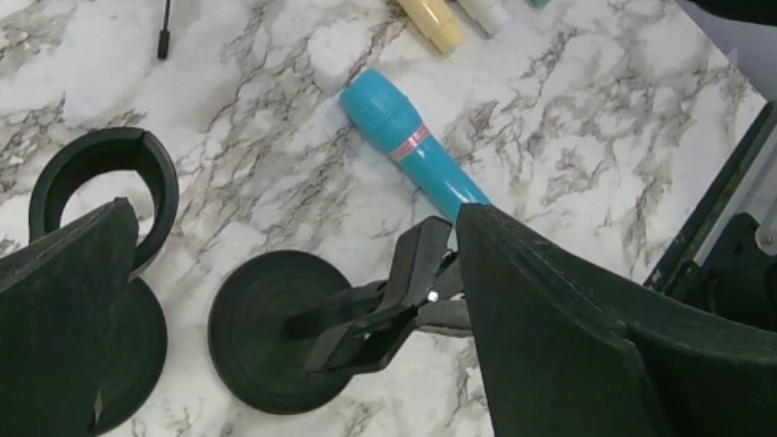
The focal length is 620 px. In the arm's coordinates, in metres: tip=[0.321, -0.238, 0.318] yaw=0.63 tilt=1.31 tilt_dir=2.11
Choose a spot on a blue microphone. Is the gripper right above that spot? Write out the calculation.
Blue microphone: at (413, 148)
Spot straight below the gripper: (176, 346)
Gap right in the image ≈ 0.162 m
Gap up in the image ≈ 0.146 m
Image right, in the arm's axes = (cos(yaw), sin(yaw)) = (cos(0.63), sin(0.63)) = (0.808, 0.589)
Image up, in the arm's axes = (-sin(yaw), cos(yaw)) = (-0.589, 0.808)
Move = gap right × image right + gap up × image up = 0.162 × (0.808, 0.589) + 0.146 × (-0.589, 0.808) = (0.045, 0.213) m
New position = tip + move = (0.321, -0.238) + (0.045, 0.213) = (0.366, -0.025) m
Length of the move = √(0.045² + 0.213²) = 0.218 m
Lined up (within 0.02 m)? 0.218 ≥ 0.02, so no
